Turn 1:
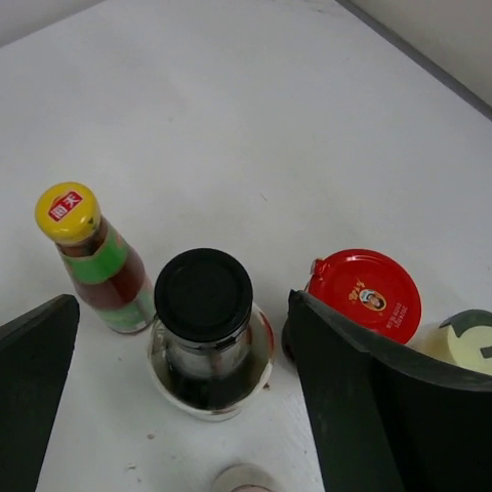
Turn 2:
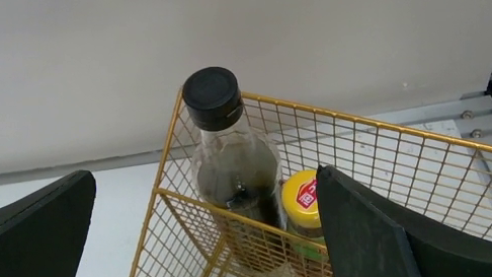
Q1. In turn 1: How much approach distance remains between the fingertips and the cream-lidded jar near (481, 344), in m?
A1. 0.032 m along the approach axis.

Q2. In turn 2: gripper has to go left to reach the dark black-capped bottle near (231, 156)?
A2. No.

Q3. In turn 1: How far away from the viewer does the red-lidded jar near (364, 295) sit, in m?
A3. Depth: 0.236 m.

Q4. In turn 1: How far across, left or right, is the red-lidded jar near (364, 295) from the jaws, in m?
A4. 0.103 m right.

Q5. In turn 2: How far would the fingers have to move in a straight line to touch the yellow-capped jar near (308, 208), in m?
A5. It measures 0.098 m.

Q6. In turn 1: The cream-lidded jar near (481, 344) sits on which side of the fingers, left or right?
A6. Confirmed: right.

